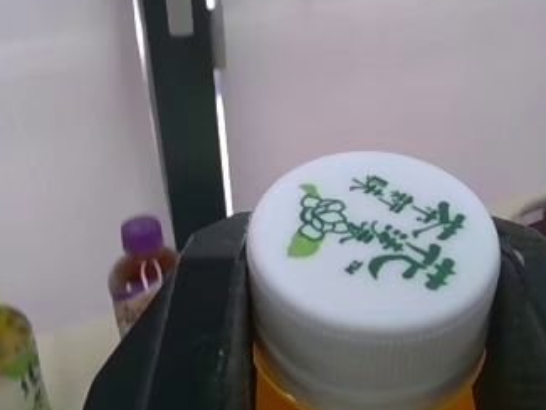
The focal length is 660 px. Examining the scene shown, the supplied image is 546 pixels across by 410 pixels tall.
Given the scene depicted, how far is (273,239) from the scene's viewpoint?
8.2 cm

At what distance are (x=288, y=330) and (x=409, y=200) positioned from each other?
0.02 m

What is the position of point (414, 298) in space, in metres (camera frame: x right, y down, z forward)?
(0.016, 0.010, 0.073)

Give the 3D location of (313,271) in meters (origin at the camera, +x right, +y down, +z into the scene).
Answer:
(0.005, 0.008, 0.077)

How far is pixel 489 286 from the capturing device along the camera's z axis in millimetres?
75

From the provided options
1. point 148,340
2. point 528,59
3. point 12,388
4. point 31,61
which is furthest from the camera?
point 528,59

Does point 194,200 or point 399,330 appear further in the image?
point 194,200

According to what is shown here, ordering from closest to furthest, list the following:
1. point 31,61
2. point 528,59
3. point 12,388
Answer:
1. point 12,388
2. point 31,61
3. point 528,59

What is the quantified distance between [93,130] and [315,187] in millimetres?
665

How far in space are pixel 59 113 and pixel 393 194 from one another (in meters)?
0.66

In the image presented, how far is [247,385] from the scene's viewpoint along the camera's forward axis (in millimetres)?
74

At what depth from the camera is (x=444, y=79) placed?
0.83 meters

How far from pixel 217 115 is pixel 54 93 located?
176mm

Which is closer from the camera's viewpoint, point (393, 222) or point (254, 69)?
point (393, 222)

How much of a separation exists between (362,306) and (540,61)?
2.937ft

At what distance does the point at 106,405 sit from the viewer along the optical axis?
6.4 cm

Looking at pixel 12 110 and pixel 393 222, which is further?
pixel 12 110

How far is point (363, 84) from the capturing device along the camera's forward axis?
80.0cm

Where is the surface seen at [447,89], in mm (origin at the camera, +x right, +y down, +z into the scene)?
(226, -149, 840)

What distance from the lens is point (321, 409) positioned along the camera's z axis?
81mm

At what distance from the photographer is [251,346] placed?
0.266ft

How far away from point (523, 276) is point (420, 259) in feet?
0.04

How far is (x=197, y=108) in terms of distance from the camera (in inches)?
29.09
